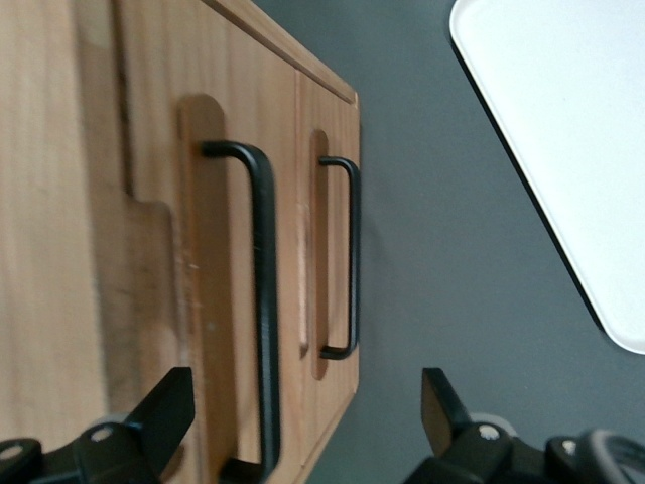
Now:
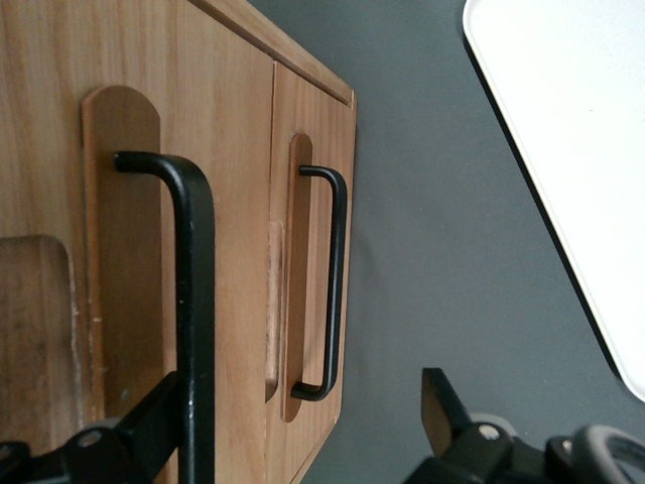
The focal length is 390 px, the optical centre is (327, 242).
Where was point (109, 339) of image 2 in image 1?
[200, 282]
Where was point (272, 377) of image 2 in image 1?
[303, 341]
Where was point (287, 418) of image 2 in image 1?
[317, 377]
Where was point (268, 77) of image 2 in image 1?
[293, 83]
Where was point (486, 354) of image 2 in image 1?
[486, 319]
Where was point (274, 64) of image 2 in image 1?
[297, 72]
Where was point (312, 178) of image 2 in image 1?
[329, 169]
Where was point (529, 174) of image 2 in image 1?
[515, 157]
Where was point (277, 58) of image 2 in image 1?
[299, 68]
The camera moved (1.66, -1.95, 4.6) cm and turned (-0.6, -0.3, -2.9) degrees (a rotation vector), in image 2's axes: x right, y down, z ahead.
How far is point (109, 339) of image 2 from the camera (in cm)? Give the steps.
In image 1: (200, 282)
Lens distortion: small
With the camera's turn undone = (200, 282) rotated by (0.6, 0.3, 2.9) degrees = (201, 271)
Shift in x = 201 - 109 = 92 px
Pixels from centre = 201 - 327 = -126 px
Depth = (focal length × move right - pixels from centre × move ahead) / shift = (390 × 1.66 - (-126) × 4.6) / 92 = (647.4 - (-579.6)) / 92 = 1227 / 92 = 13.3 cm
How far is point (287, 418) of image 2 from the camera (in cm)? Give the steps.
In image 1: (317, 377)
Lens distortion: small
With the camera's turn undone = (317, 377) rotated by (0.6, 0.3, 2.9) degrees = (312, 372)
Shift in y = 372 - 418 = -46 px
Pixels from centre = 372 - 242 = 130 px
Depth = (focal length × move down - pixels from centre × move ahead) / shift = (390 × (-1.95) - 130 × 4.6) / (-46) = (-760.5 - 598) / (-46) = -1358.5 / (-46) = 29.5 cm
